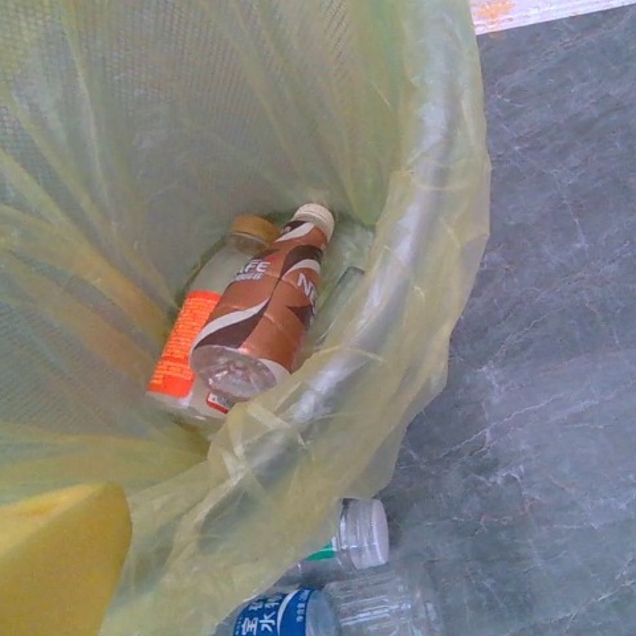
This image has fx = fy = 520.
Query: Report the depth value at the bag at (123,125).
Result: About 29.0 centimeters from the camera.
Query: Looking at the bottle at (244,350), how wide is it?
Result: About 5.3 centimeters across.
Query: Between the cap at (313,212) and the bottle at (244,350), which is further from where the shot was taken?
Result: The more distant is the cap.
